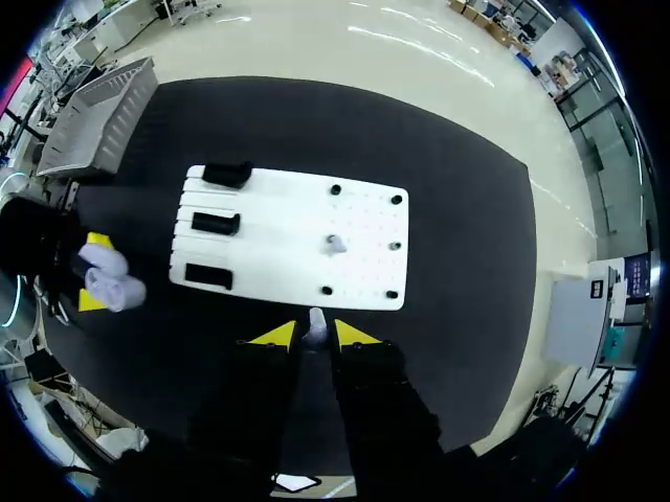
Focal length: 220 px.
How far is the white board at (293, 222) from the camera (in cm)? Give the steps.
True size ≈ 15.6 cm
Edge pixels: (284, 303), (299, 174)
Size in pixels = √((299 − 284)² + (303 − 174)²) = 130 px
Distance from the camera = focal length × true size ÷ size in pixels = 220 × 15.6 ÷ 130 = 26.4 cm
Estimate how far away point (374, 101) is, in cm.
30.3
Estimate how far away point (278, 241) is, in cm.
25.2
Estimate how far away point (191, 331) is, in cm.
23.0
